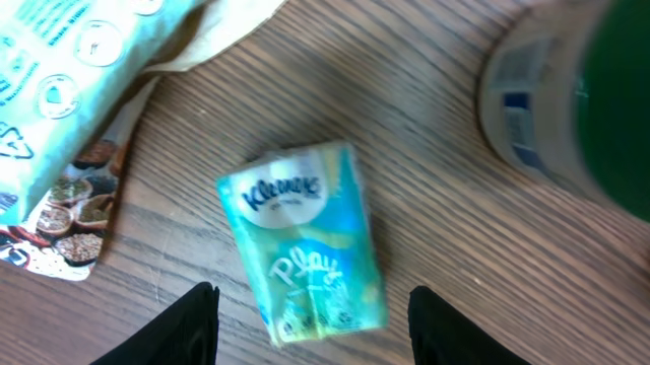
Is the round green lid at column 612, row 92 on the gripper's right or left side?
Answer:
Right
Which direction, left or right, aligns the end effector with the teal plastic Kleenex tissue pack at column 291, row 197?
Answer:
Left
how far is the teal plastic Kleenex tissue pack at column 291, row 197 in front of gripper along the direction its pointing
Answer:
36mm
